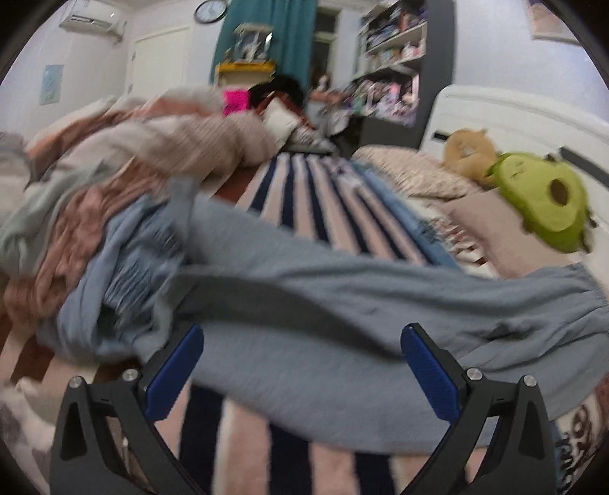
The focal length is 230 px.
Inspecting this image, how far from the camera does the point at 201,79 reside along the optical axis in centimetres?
197.3

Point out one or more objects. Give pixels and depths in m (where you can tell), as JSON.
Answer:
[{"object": "bed", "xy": [303, 201], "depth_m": 0.569}, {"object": "pants", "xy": [342, 304]}]

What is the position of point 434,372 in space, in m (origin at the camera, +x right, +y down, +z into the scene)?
(0.052, 0.046, 0.074)

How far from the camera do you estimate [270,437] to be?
0.141 meters

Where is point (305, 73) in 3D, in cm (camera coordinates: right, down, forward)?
(2.2, -205.4, 203.0)

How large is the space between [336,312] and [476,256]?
438 millimetres

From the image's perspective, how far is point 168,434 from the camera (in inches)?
4.78

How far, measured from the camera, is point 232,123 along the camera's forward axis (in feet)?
1.875

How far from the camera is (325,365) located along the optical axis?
0.206 meters

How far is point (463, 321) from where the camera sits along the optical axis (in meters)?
0.253

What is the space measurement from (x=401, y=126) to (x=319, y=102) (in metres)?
1.641

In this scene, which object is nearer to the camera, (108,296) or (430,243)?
(108,296)

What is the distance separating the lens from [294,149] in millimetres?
1654

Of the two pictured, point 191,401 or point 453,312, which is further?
point 453,312

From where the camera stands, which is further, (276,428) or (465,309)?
(465,309)

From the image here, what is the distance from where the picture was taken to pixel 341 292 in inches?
11.78

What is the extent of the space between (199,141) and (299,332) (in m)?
0.501

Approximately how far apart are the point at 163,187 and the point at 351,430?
1.813ft
